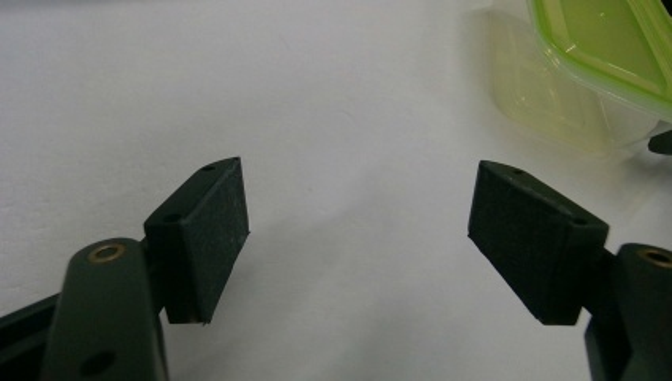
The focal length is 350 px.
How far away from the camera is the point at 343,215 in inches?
5.63

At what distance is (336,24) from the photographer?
0.21 meters

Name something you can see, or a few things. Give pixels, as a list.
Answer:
- container (603, 48)

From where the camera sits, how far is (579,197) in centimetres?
19.7

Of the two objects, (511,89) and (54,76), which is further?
(511,89)

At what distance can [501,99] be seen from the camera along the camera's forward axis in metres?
0.22

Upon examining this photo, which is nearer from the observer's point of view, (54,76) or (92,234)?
(92,234)

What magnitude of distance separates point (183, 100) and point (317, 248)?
8.6 cm

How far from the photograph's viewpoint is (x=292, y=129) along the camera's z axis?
0.517ft

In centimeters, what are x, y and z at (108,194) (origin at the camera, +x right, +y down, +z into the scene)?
(-7.9, 0.1, 11.9)

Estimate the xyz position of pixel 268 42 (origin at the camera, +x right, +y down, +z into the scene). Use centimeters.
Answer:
(-3.6, -7.9, 18.3)

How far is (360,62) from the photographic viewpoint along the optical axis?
0.648ft

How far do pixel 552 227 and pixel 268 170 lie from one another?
0.10m

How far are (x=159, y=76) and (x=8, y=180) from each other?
6.7 centimetres

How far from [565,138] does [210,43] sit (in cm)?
22.2

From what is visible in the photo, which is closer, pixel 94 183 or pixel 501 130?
pixel 94 183

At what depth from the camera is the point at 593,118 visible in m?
0.25

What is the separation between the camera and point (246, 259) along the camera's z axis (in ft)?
0.40
